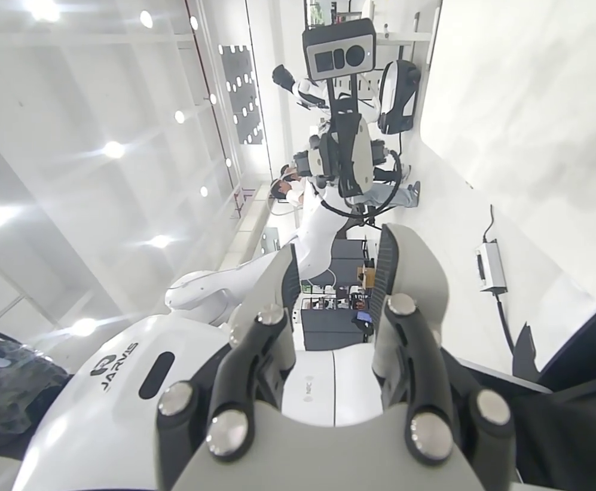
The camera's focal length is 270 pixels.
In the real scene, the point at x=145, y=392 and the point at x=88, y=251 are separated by 523 centimeters, point to point.
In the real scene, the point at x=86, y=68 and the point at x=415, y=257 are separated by 638 centimeters, point to point.
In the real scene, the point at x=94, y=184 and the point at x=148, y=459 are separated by 554 centimeters, point to point.
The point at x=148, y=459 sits 36 centimeters from the camera.
